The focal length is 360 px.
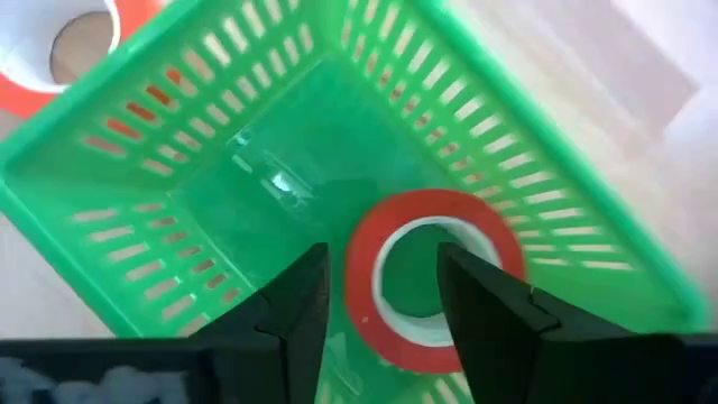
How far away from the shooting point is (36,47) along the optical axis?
0.449ft

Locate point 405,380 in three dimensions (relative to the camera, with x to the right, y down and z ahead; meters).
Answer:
(0.020, 0.075, 0.151)

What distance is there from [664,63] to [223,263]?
20.8cm

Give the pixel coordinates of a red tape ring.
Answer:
(432,279)

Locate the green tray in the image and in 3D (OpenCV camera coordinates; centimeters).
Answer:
(168, 168), at (-6.9, -1.2, 13.3)

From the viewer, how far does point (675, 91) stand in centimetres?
16.1

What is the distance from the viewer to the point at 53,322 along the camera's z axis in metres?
0.141

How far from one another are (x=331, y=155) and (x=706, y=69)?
17.2 cm

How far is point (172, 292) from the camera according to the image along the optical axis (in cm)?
10.9

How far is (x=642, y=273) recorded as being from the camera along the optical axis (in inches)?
3.99

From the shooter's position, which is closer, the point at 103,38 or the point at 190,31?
the point at 190,31

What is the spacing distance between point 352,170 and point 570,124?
97 mm

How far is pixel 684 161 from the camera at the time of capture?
0.162m

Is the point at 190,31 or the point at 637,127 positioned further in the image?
the point at 637,127

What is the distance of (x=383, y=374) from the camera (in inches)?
5.89

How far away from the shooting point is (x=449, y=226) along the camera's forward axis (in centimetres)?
13.1

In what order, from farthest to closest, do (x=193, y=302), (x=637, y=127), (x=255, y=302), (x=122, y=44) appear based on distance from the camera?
1. (x=637, y=127)
2. (x=193, y=302)
3. (x=122, y=44)
4. (x=255, y=302)

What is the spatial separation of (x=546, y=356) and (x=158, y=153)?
0.125 metres

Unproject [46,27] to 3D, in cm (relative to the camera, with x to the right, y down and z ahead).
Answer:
(-11.9, -6.7, 13.9)
